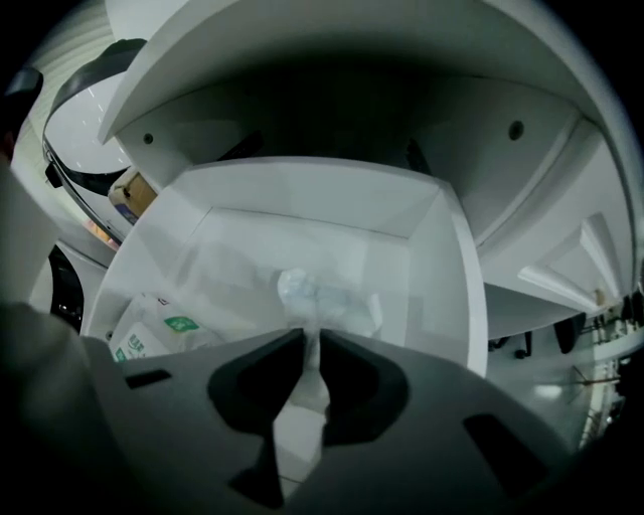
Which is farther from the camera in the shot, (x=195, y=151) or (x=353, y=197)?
(x=195, y=151)

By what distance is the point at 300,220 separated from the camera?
0.593 ft

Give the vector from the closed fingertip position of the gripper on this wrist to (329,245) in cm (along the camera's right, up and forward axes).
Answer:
(1.9, 6.5, 5.7)

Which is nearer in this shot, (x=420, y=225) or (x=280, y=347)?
(x=280, y=347)

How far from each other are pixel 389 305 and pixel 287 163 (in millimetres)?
159

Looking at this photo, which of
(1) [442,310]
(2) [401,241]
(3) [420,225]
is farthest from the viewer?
(2) [401,241]

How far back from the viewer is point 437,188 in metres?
0.097

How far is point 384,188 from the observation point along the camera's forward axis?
0.114 metres

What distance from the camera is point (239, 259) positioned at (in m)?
0.172

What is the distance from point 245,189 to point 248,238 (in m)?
0.061

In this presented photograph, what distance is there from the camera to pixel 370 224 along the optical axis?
155 mm

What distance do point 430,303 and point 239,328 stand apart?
173 millimetres

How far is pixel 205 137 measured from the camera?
181mm

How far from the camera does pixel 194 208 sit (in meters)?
0.200

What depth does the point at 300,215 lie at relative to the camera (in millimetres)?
176

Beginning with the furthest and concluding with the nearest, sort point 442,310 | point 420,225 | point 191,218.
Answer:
point 191,218 > point 420,225 > point 442,310

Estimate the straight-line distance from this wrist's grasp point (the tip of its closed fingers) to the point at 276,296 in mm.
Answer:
56

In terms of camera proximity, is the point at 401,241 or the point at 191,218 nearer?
the point at 401,241

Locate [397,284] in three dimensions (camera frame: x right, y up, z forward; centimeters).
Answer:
(7.9, -2.7, 13.9)

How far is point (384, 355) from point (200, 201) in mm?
298

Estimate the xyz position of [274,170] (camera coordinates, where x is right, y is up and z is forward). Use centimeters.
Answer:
(-4.1, 8.1, 12.9)

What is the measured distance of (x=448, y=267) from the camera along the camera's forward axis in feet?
0.275

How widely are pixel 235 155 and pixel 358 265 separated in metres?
0.299

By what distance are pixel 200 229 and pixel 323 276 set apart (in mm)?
208

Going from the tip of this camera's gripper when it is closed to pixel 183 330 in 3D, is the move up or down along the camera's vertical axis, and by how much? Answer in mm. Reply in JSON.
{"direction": "down", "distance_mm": 23}

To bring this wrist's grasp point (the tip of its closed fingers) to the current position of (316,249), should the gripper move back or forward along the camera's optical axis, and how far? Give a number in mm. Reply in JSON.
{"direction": "forward", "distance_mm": 57}

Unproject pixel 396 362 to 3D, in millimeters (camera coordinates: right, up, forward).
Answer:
(36, -48, 56)
